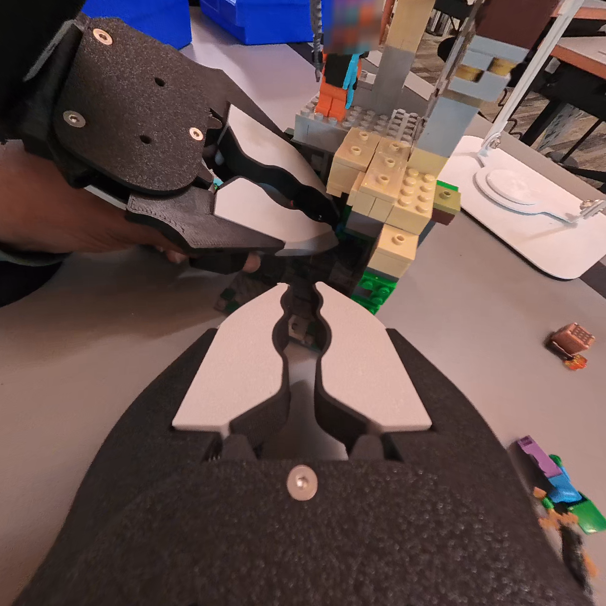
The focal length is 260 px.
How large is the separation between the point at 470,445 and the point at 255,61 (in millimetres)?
580

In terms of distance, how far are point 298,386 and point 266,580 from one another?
120 millimetres

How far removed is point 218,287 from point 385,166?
13.3 cm

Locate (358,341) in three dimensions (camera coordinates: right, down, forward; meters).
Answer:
(0.019, 0.013, 0.089)

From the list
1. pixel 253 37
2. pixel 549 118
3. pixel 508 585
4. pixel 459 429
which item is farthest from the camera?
pixel 549 118

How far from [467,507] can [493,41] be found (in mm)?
125

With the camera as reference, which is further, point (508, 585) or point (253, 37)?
point (253, 37)

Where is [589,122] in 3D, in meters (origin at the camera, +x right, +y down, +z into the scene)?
(2.605, -1.639, 2.336)

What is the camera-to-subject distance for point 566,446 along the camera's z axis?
0.527 ft

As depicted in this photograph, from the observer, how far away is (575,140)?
2.18 m

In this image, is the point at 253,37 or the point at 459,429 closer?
the point at 459,429

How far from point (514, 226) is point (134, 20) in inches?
20.00

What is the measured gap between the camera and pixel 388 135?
139mm

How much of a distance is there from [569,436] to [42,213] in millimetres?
323

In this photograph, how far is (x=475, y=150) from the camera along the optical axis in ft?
1.15

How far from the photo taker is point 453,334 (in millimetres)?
193

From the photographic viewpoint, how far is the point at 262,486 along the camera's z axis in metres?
0.05

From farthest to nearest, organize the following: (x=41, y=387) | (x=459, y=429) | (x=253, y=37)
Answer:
(x=253, y=37)
(x=41, y=387)
(x=459, y=429)

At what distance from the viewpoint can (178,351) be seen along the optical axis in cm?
16.0

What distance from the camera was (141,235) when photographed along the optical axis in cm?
13.3

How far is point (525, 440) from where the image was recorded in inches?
5.95

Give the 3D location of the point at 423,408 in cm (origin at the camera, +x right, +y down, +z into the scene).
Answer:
(3.2, 2.8, 6.8)

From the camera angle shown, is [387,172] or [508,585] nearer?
[508,585]
